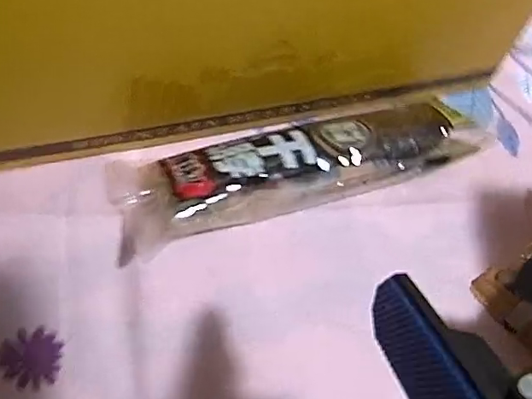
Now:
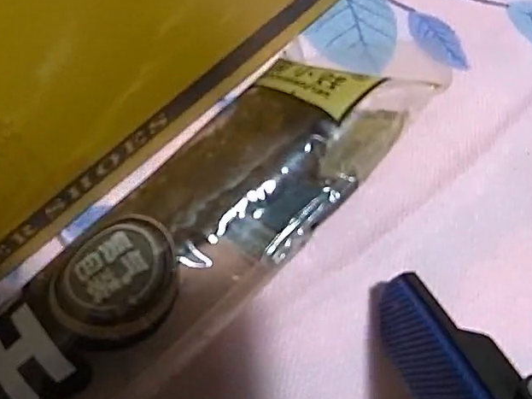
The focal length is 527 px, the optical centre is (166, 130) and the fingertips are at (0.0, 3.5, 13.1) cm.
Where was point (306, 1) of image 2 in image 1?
[455, 80]
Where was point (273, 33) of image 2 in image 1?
[431, 86]
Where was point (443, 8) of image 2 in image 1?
[519, 124]
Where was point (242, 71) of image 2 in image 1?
[407, 95]
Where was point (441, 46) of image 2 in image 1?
[508, 141]
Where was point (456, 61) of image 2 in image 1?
[511, 151]
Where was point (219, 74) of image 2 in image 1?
[399, 90]
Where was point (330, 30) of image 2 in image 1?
[457, 100]
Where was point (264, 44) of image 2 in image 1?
[424, 89]
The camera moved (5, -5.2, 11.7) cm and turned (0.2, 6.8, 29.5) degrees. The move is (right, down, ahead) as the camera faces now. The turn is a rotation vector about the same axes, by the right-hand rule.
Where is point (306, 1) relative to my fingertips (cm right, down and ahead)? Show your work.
Same point in image 1: (455, 80)
Lens distortion: too large to triangulate
Depth by eye ≈ 14.7 cm
Right of the camera ≈ 4.1 cm
Down from the camera ≈ -3.8 cm
Offset = (right, down, depth) − fingertips = (4.1, -3.8, 14.7) − (0.0, 3.5, 13.1) = (4.1, -7.3, 1.6) cm
Between the fingers? no
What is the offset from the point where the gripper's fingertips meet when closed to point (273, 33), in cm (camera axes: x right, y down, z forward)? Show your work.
Same point in image 1: (431, 86)
Lens distortion: too large to triangulate
Depth by eye ≈ 14.5 cm
Right of the camera = (x − centre x) × depth ÷ focal length = (273 − 166) × 14.5 ÷ 527 = 2.9 cm
Down from the camera = (y − centre y) × depth ÷ focal length = (33 − 130) × 14.5 ÷ 527 = -2.7 cm
Offset = (right, down, depth) − fingertips = (2.9, -2.7, 14.5) − (0.0, 3.5, 13.1) = (2.9, -6.2, 1.4) cm
Between the fingers? no
